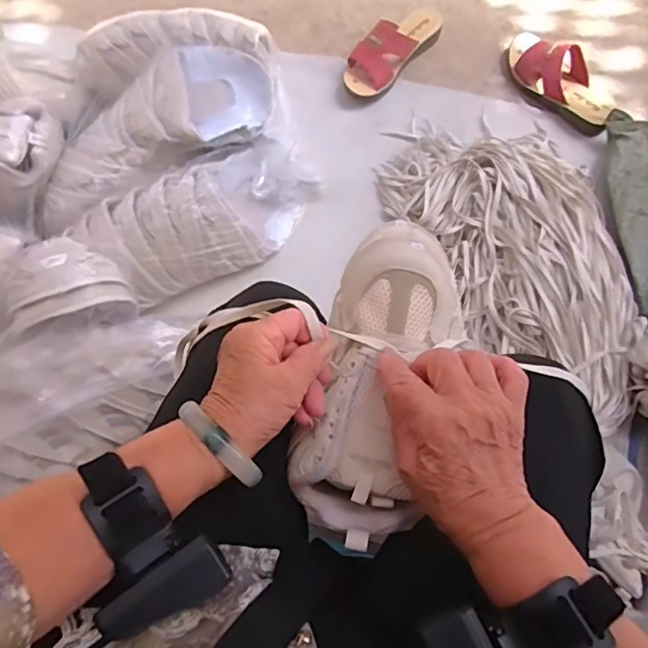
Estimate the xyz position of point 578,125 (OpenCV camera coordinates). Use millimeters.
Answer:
(450, -350, 956)

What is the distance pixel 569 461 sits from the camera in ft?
1.367

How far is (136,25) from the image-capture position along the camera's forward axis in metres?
0.863

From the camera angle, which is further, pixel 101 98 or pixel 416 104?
pixel 416 104

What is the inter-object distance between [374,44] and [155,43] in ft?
1.223

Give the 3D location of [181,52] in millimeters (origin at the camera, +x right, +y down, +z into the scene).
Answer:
(-224, -425, 848)

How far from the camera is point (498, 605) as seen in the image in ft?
0.952

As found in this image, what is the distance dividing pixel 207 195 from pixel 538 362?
0.539m

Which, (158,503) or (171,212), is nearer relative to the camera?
(158,503)

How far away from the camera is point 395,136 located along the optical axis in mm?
971

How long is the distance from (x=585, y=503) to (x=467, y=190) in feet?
1.820

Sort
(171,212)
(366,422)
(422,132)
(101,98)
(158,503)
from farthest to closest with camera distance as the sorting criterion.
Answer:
(422,132) > (101,98) > (171,212) > (366,422) > (158,503)

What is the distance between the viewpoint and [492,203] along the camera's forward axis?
0.834 meters

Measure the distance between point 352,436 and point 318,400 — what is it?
0.038 meters

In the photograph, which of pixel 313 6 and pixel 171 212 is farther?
pixel 313 6

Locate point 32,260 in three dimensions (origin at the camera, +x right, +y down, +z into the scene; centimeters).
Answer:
(-37.1, -8.1, 68.8)

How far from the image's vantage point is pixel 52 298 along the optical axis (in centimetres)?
68.2

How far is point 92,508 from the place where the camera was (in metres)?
0.281

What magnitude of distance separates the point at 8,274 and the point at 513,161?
0.736 m

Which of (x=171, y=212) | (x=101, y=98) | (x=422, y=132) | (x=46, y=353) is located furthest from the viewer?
(x=422, y=132)

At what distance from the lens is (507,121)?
3.145 feet

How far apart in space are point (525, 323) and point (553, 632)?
551 millimetres

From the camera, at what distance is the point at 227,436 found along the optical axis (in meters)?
0.318
